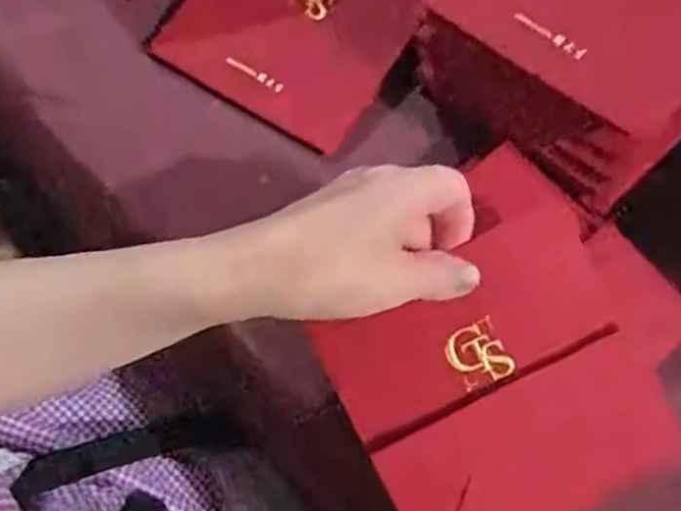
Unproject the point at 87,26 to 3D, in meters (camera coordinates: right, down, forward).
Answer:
(-0.160, -0.144, 0.473)

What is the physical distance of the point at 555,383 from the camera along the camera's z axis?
37.4cm

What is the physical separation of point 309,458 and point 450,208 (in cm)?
26.3

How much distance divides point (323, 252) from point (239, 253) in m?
0.035

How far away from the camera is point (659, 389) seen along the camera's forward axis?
0.394m

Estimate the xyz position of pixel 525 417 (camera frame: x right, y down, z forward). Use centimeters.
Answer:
(9.1, 8.0, 37.2)

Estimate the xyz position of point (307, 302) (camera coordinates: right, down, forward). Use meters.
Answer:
(-0.014, 0.021, 0.324)

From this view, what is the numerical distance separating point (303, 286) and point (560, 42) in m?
0.189

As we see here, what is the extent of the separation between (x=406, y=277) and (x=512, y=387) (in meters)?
0.085

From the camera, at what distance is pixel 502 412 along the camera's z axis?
36.8cm

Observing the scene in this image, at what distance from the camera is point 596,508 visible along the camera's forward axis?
37.7 centimetres

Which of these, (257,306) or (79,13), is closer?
(257,306)

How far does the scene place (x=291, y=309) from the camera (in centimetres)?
32.7

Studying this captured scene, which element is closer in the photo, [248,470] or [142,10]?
[142,10]

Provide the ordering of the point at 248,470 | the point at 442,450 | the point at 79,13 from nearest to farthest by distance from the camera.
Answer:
the point at 442,450, the point at 79,13, the point at 248,470

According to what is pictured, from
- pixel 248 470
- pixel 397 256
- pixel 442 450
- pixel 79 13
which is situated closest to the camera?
pixel 397 256

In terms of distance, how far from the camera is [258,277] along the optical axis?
31.5 centimetres

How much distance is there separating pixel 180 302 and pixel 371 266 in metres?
0.084

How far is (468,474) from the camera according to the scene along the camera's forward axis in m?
0.368

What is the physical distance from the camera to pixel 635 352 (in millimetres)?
390

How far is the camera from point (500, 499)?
37.1cm

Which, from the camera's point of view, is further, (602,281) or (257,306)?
(602,281)

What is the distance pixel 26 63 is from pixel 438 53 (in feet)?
0.845
